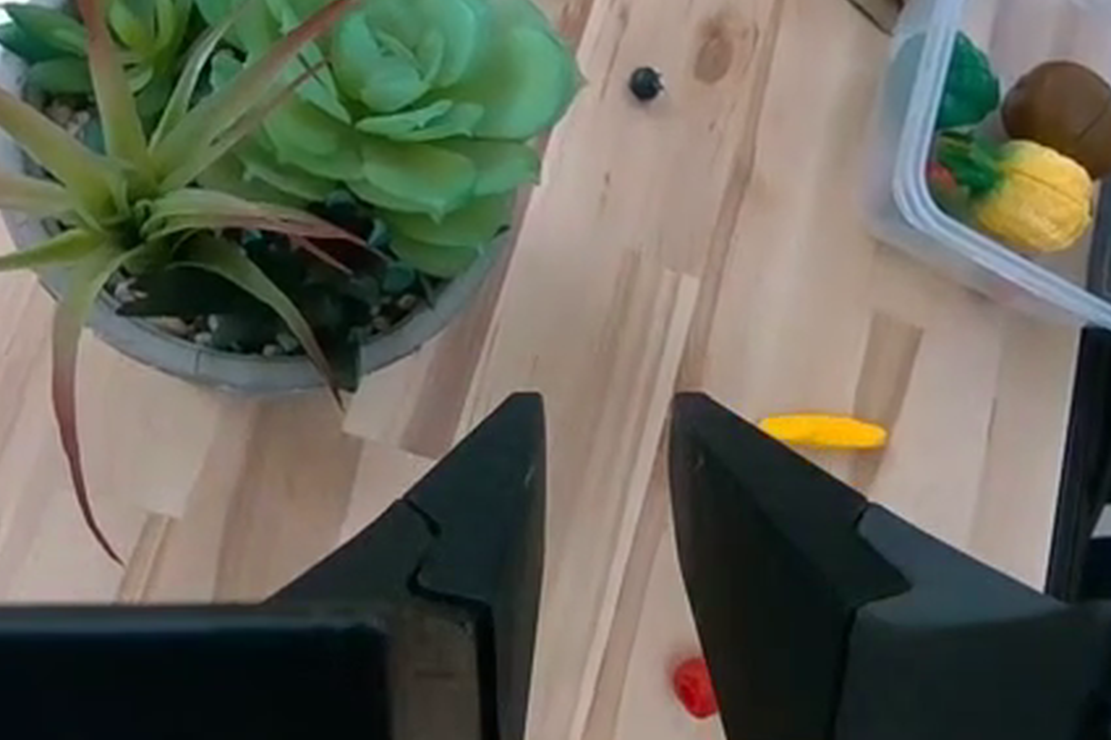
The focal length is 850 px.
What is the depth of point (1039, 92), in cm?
42.6
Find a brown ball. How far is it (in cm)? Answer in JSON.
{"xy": [1065, 108], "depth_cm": 42.3}
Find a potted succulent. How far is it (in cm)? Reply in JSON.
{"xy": [273, 98], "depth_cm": 16.7}
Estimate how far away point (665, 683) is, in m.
0.358
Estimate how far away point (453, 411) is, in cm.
34.6
